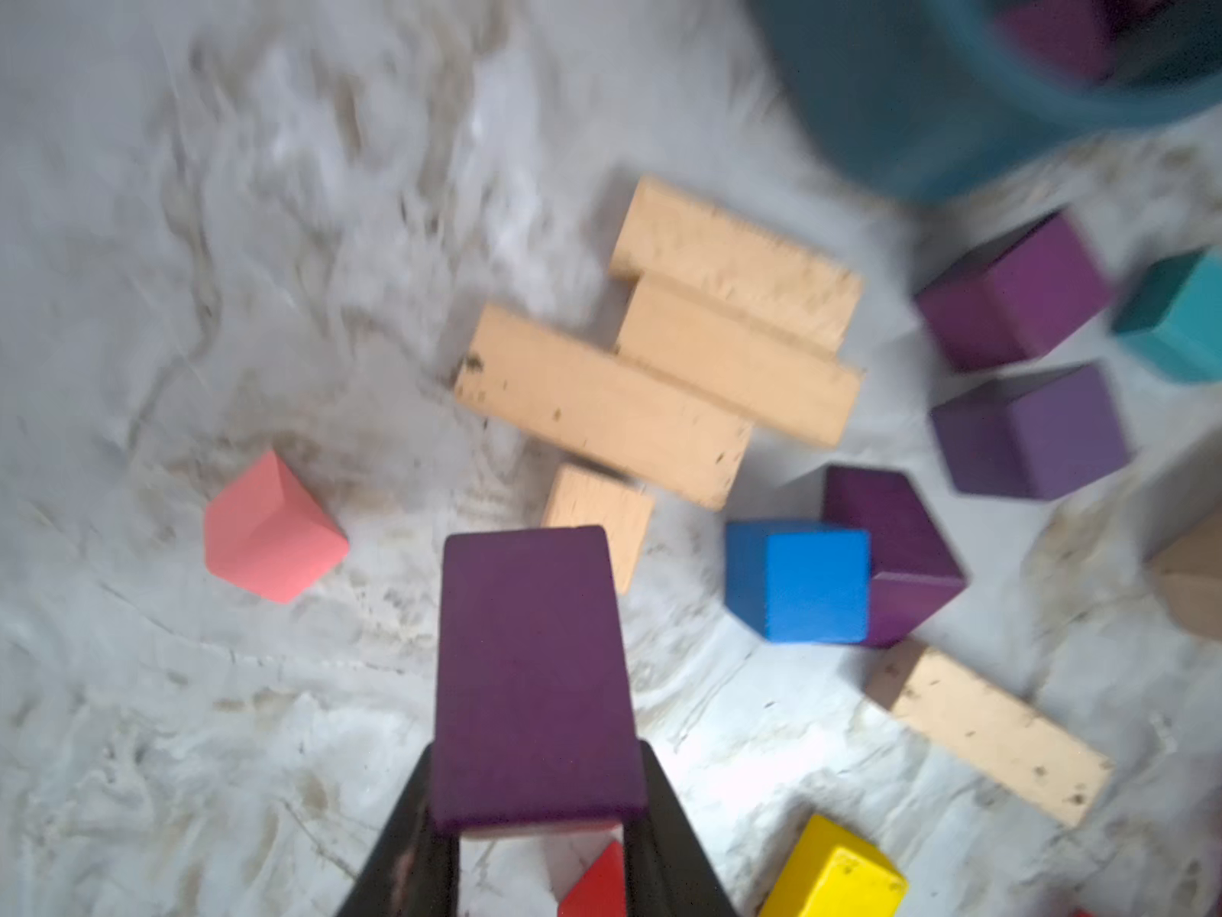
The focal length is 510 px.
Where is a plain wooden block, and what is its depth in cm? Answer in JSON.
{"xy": [933, 692], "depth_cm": 15.9}
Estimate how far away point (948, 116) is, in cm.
11.7
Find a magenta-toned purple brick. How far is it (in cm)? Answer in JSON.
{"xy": [1025, 288], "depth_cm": 14.0}
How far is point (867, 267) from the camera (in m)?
0.168
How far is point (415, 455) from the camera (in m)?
0.163
